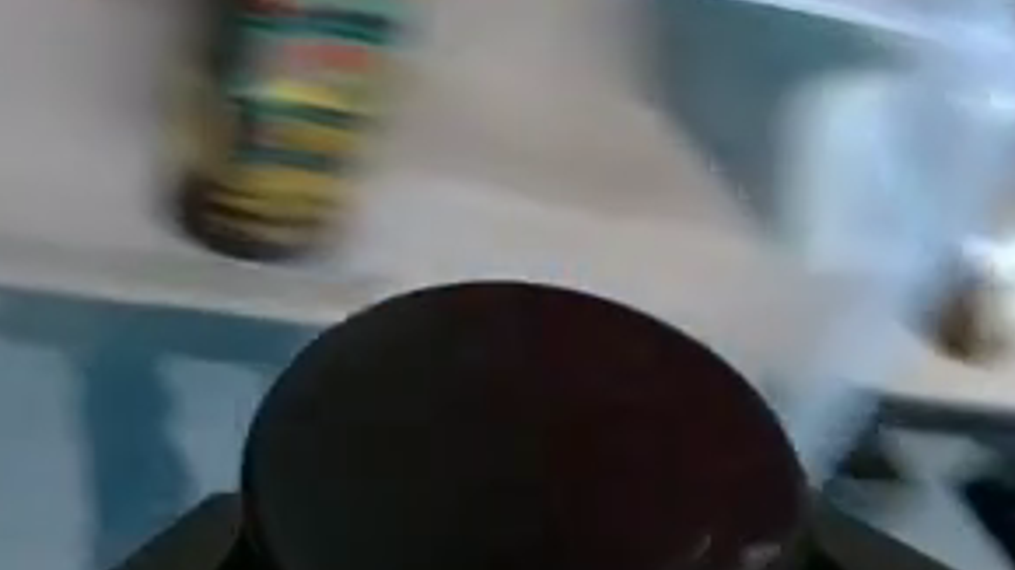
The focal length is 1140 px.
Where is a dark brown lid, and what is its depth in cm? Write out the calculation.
Position in the image: (526, 498)
Endpoints: (246, 498), (803, 498)
Span in pixels = 803 - 246 = 557 px
Real span ≈ 4.1 cm
Distance = focal length × real span / span in pixels = 1140 × 4.1 / 557 = 8.4 cm
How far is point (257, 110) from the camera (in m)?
0.265
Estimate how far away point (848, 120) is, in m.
0.359
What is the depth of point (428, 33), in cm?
30.9
